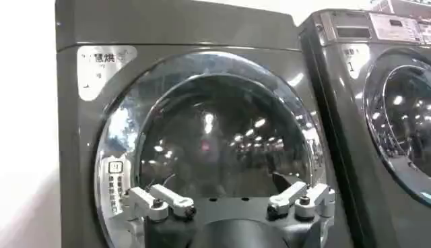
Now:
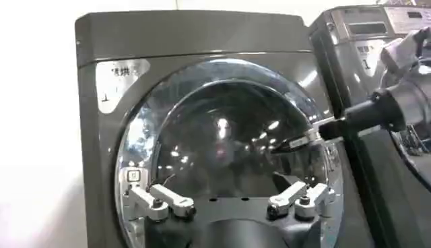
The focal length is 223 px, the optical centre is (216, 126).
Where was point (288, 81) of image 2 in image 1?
[277, 79]
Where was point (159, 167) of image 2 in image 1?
[143, 161]
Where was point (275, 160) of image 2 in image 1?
[261, 157]
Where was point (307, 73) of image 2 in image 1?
[295, 71]
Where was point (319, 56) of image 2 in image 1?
[307, 56]
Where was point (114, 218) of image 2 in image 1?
[93, 215]
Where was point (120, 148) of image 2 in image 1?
[101, 139]
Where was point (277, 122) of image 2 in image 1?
[265, 119]
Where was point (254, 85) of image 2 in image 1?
[244, 81]
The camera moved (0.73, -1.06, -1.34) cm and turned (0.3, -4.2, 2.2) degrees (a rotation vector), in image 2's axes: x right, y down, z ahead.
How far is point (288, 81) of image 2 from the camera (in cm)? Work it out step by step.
Same point in image 1: (277, 79)
Lens distortion: small
Without the rotation = (277, 79) rotated by (-0.3, 4.2, -2.2) degrees = (293, 76)
Disparity in x = 293 - 288 = 5 px, too small to triangulate
Depth ≈ 58.0 cm
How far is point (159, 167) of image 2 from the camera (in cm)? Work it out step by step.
Same point in image 1: (143, 161)
Lens distortion: small
Without the rotation = (143, 161) rotated by (-0.3, 4.2, -2.2) degrees = (162, 164)
Disparity in x = 162 - 159 = 3 px, too small to triangulate
Depth ≈ 47.3 cm
